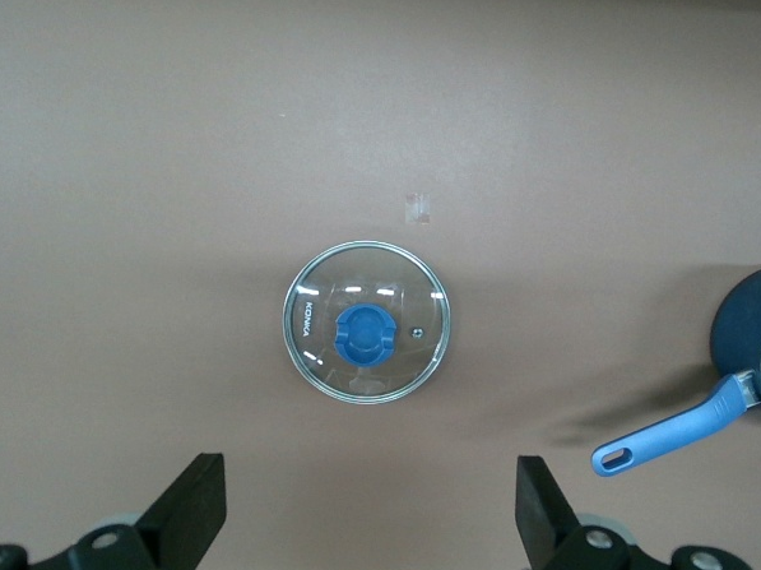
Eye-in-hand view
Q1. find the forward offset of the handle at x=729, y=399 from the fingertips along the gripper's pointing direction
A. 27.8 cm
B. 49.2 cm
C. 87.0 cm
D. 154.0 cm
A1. A

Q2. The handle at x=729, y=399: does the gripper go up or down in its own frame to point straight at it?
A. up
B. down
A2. B

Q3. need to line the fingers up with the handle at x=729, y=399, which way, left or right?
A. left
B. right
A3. B

